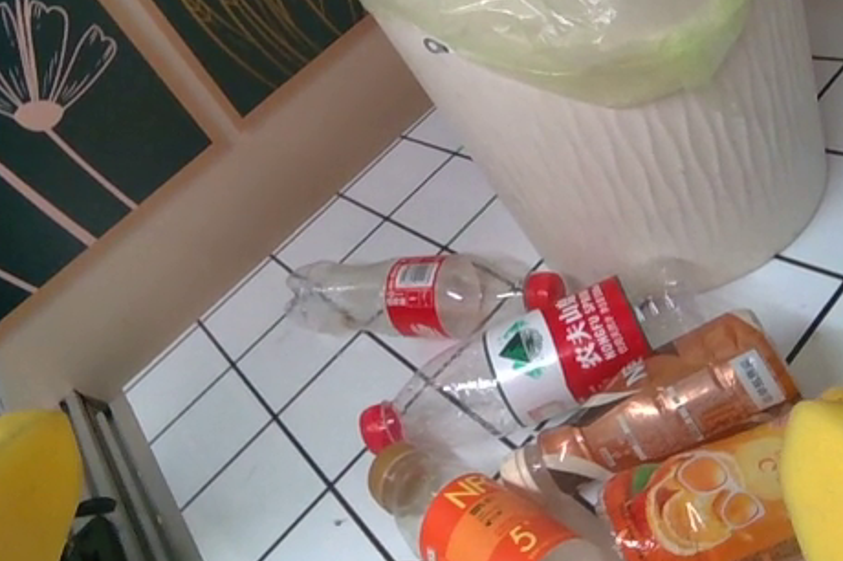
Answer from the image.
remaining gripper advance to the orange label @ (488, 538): 16.6 centimeters
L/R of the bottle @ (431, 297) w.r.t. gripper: right
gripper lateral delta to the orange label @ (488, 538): right: 3.4 centimeters
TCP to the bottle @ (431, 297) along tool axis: 35.3 centimeters
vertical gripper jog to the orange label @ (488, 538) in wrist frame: down: 23.8 centimeters
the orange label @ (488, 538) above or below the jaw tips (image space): below
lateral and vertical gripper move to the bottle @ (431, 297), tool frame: right: 1.0 centimeters, then down: 23.1 centimeters
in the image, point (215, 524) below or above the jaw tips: below
